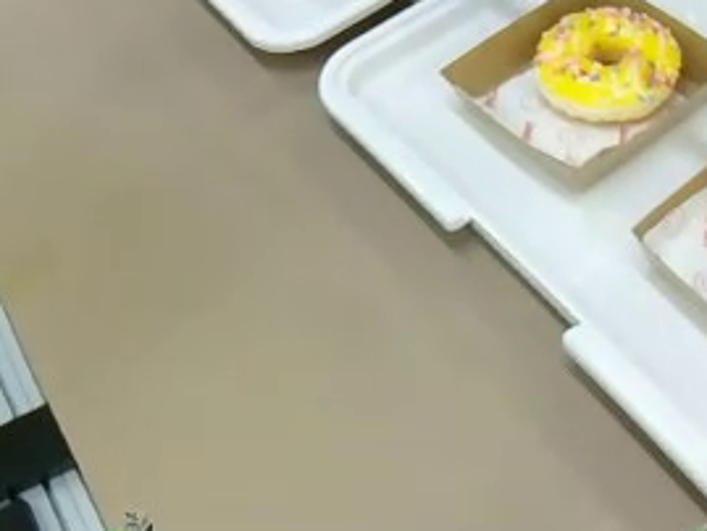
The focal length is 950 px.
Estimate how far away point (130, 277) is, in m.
0.607
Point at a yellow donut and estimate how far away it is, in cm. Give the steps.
Location: (611, 61)
Endpoints: (537, 65), (679, 65)
Size in pixels = 679 − 537 = 142 px
Physical size ≈ 9.1 cm
Depth = focal length × physical size ÷ size in pixels = 950 × 9.1 ÷ 142 = 60.9 cm
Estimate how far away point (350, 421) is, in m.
0.516
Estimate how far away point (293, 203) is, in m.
0.614
